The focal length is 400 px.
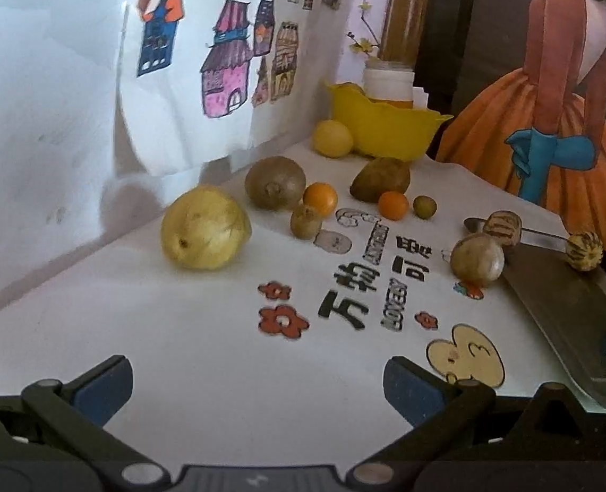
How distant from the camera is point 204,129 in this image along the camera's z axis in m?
0.327

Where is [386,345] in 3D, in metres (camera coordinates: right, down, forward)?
(0.053, 0.061, 0.236)

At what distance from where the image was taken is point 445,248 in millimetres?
392

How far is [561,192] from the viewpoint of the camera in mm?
863

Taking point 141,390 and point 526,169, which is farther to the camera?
point 526,169

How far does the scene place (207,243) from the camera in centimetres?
23.3

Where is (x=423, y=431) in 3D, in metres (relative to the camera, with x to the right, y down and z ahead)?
(0.026, 0.039, 0.075)

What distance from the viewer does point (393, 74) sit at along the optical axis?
57.0cm

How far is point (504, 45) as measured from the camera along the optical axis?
0.773 meters

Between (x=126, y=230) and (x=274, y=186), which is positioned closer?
(x=126, y=230)

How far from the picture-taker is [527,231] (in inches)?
18.25

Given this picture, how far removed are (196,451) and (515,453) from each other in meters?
0.130

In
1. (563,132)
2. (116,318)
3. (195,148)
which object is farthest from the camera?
(563,132)

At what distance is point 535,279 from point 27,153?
18.03 inches

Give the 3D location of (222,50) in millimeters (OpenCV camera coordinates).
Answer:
(-67, -174, 313)

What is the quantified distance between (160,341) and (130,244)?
9.7cm

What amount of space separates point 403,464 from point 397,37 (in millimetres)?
763

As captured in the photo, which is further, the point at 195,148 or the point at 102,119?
the point at 195,148

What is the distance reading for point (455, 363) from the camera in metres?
0.235

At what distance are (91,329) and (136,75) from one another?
0.168m

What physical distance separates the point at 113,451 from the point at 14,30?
19.3 cm

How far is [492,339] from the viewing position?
26.6 centimetres

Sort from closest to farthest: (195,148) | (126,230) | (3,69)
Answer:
(3,69) → (126,230) → (195,148)
